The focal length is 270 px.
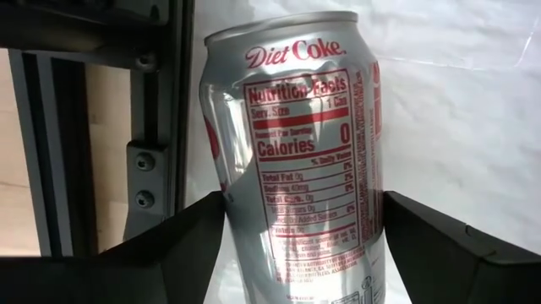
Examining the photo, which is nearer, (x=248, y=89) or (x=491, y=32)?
(x=248, y=89)

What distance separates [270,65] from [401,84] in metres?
0.082

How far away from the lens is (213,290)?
0.178 metres

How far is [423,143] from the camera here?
0.448ft

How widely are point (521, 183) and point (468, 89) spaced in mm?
59

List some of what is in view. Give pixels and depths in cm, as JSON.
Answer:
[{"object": "dent", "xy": [221, 147], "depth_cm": 8.6}, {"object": "black frame rail", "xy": [156, 127], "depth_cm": 12.5}, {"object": "silver Diet Coke can", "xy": [296, 160], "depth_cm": 7.9}]

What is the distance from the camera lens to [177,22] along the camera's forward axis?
11.2cm

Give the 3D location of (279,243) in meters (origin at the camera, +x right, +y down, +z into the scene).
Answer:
(0.002, 0.028, 0.086)

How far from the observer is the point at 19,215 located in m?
0.175

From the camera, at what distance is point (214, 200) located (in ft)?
0.309

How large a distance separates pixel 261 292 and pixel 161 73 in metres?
0.095

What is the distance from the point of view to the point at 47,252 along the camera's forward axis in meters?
0.150

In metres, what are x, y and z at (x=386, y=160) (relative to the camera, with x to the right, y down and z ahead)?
(0.059, 0.003, 0.141)

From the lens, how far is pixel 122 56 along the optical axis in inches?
3.92

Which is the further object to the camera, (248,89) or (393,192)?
(393,192)

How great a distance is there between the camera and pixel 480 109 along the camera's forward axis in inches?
5.08

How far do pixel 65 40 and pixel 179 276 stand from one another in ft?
0.212

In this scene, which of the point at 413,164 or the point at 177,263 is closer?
the point at 177,263
